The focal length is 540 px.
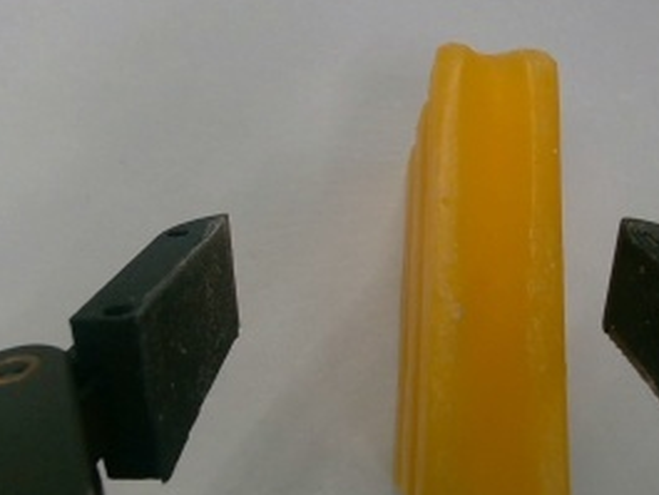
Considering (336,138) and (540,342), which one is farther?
(336,138)

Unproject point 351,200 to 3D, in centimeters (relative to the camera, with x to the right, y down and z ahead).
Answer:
(0.8, -1.6, 18.4)

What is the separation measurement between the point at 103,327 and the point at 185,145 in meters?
0.13

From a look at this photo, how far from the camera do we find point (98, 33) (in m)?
0.20

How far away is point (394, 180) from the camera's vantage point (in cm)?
18.5

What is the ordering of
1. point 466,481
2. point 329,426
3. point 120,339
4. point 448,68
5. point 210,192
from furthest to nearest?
point 210,192
point 329,426
point 448,68
point 466,481
point 120,339

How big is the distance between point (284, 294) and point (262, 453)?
5.0cm

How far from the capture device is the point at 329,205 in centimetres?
18.4

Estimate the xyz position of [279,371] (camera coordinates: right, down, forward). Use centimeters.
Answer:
(-1.5, 3.9, 17.2)

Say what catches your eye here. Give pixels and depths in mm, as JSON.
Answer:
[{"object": "block", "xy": [491, 327], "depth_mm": 106}]

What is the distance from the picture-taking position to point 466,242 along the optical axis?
0.366 ft

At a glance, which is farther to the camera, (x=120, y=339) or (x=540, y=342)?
(x=540, y=342)

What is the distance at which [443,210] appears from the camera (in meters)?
0.11

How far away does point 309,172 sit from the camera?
187 millimetres

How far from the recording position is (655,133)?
7.25 inches

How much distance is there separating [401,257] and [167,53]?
0.363 feet

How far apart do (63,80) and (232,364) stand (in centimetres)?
11.6

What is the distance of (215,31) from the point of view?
202 mm
